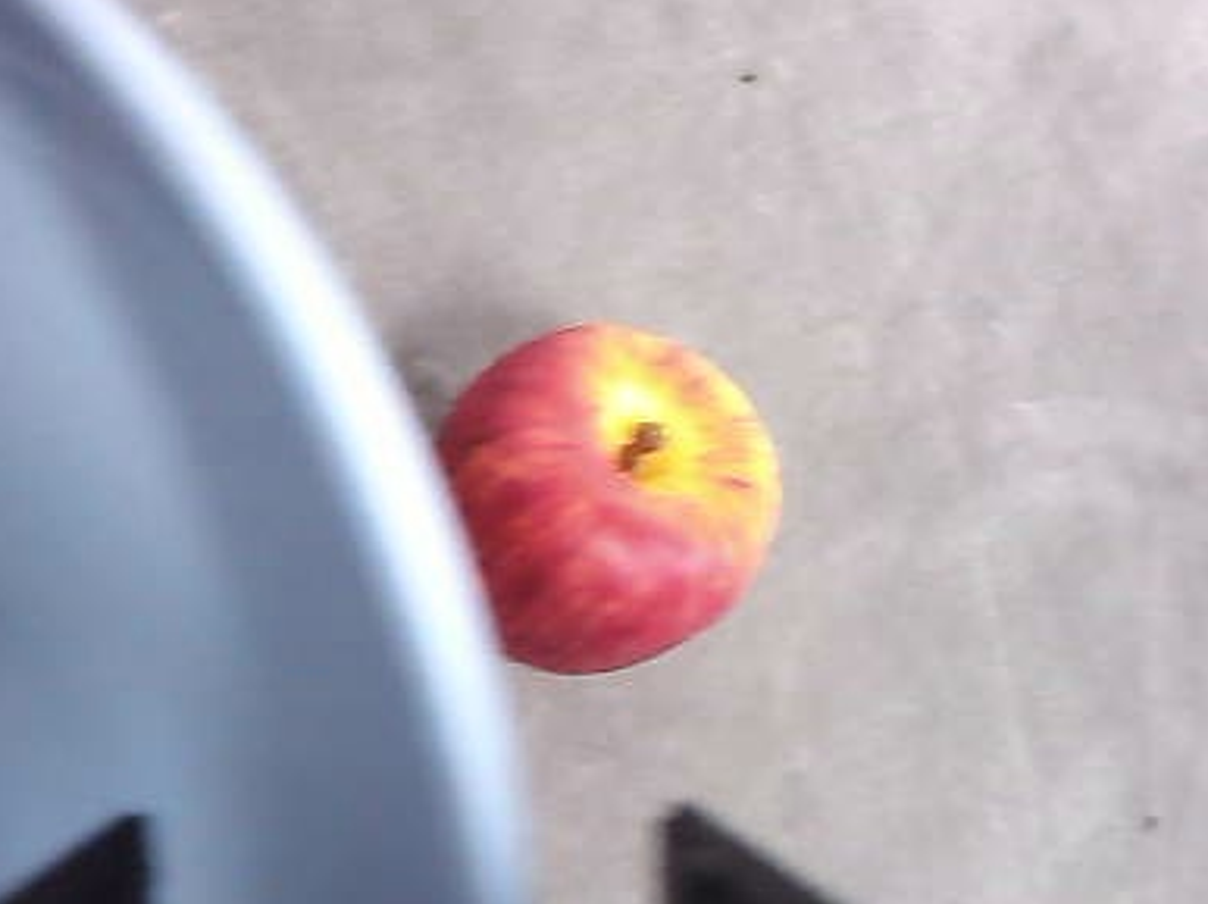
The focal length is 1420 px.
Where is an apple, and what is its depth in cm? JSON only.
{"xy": [608, 458], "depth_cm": 28.4}
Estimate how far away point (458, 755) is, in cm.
12.3
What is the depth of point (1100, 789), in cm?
39.8
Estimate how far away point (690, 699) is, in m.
0.35
